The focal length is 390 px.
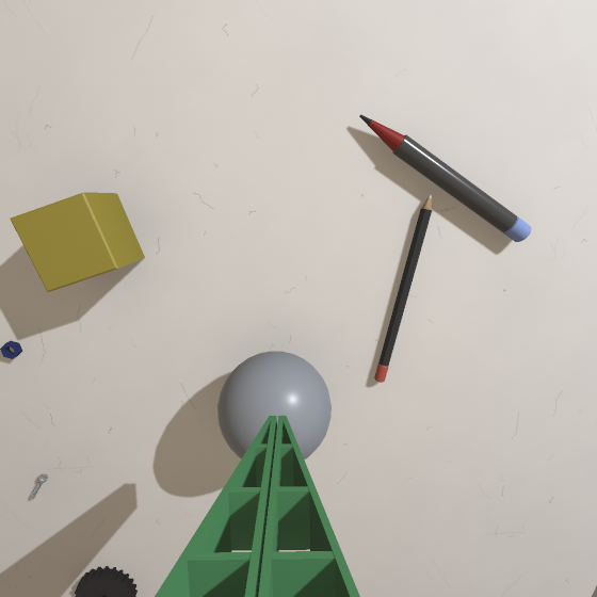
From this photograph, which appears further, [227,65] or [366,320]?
[366,320]

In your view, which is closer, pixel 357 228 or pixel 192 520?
pixel 357 228

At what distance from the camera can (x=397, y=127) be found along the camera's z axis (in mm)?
223

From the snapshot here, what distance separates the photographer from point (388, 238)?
0.785 ft

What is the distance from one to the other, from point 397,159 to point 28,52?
0.694 ft

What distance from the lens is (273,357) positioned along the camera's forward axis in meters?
0.219

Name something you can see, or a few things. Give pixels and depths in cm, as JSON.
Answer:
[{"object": "block", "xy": [78, 238], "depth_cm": 19.5}, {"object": "gear", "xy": [106, 584], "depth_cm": 29.1}, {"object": "ball", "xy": [274, 396], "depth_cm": 19.9}, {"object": "bolt", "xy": [41, 481], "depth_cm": 27.0}, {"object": "pencil", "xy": [404, 289], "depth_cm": 24.1}, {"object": "nut", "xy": [7, 352], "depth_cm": 24.9}]

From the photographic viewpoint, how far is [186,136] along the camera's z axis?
222 mm

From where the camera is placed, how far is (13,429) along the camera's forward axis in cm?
26.5

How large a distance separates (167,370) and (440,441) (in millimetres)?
198

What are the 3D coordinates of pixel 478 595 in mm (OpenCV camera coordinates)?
(146, 241, 313)

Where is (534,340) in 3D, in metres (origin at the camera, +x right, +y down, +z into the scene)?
(0.158, 0.028, 0.259)

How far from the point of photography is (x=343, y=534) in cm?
29.5

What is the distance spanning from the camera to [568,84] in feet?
0.722

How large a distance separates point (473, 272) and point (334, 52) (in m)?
0.154

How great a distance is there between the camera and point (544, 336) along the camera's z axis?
10.16 inches
